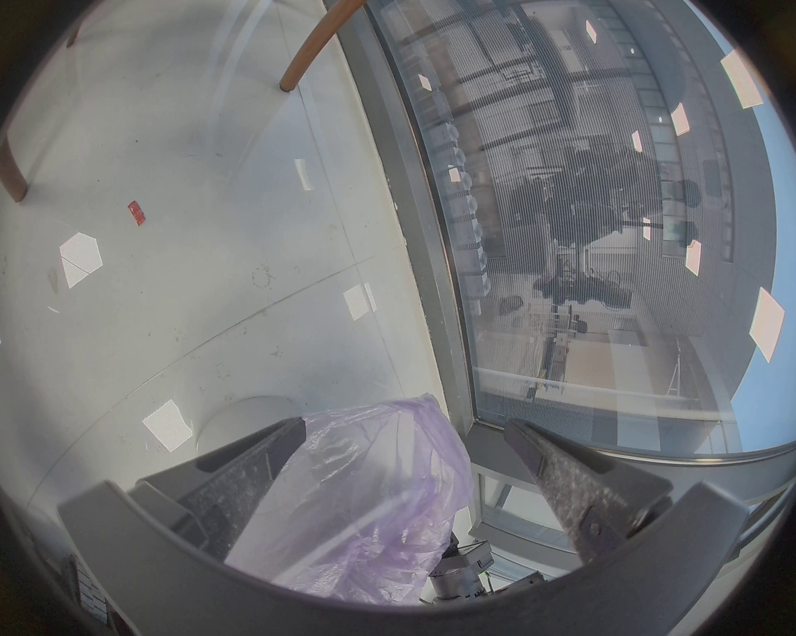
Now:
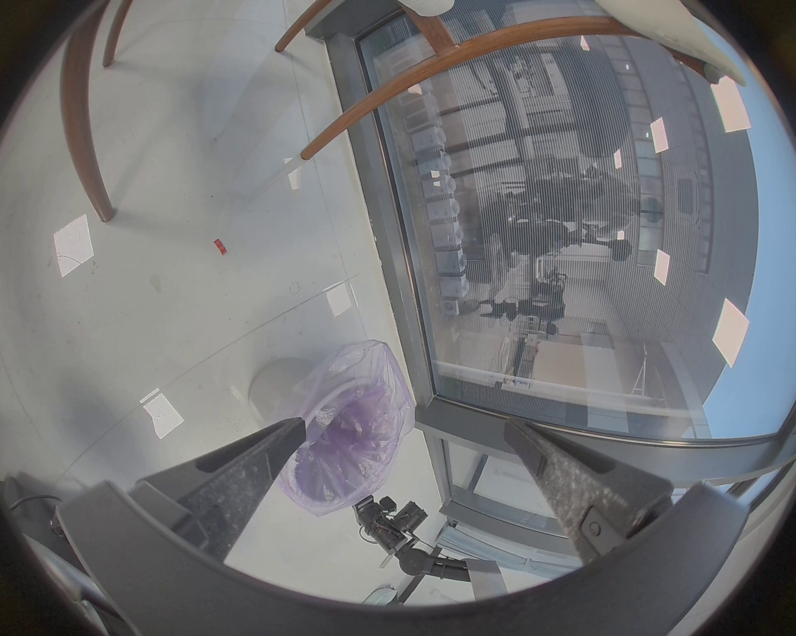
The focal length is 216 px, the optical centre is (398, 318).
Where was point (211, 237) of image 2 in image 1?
[126, 200]
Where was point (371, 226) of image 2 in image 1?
[389, 190]
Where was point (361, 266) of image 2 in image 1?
[376, 245]
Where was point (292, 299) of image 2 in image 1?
[258, 296]
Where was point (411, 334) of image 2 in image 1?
[450, 344]
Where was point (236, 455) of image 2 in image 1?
on the gripper
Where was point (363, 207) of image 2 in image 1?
[377, 163]
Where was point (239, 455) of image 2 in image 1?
on the gripper
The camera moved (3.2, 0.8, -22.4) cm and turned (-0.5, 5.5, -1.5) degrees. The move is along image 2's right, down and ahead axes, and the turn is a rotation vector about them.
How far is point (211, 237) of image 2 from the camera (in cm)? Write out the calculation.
In image 1: (126, 200)
Lens distortion: too large to triangulate
Estimated depth ≈ 30.5 cm
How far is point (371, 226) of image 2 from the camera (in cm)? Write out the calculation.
In image 1: (389, 190)
Lens distortion: too large to triangulate
Estimated depth ≈ 64.6 cm
